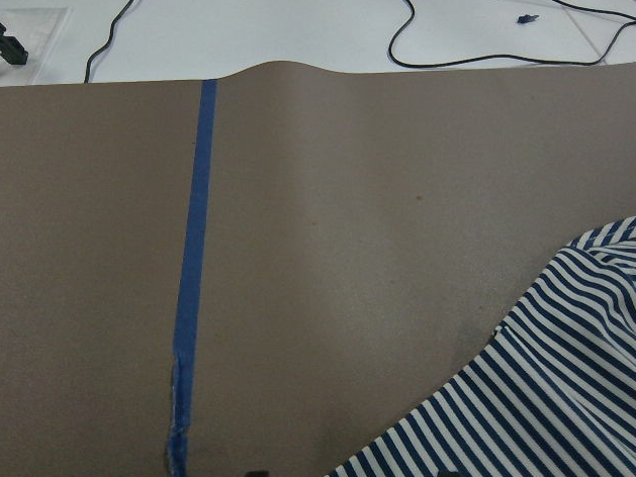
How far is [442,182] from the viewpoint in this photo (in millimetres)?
270

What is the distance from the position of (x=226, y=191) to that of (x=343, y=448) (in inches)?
5.81

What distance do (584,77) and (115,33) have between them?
495 millimetres

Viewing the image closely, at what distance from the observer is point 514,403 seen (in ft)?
0.617

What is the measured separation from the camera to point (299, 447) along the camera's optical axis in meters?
0.185

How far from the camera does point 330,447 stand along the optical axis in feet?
0.607

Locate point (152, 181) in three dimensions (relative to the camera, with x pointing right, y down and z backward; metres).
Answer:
(-0.094, -0.032, -0.268)

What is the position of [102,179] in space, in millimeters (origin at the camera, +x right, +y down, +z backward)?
(-123, -34, -269)

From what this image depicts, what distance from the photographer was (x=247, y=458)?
182mm

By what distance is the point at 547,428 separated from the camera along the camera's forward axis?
0.181 metres

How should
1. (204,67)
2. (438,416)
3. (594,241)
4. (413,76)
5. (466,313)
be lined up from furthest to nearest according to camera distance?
(204,67), (413,76), (594,241), (466,313), (438,416)

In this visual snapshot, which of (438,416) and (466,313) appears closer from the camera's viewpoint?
(438,416)

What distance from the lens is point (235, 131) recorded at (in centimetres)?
29.3

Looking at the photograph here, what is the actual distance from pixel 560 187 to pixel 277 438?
0.206 metres

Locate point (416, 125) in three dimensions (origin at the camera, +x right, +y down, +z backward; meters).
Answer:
(0.062, -0.072, -0.299)

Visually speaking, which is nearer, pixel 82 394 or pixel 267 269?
pixel 82 394

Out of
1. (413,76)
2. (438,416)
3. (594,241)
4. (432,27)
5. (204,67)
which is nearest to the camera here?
(438,416)

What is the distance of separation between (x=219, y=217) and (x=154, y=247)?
37 millimetres

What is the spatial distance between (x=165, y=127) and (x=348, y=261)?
14.9 cm

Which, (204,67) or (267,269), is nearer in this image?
(267,269)

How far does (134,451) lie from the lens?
7.22 inches

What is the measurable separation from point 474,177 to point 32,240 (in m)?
0.243

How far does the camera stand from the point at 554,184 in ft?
0.885
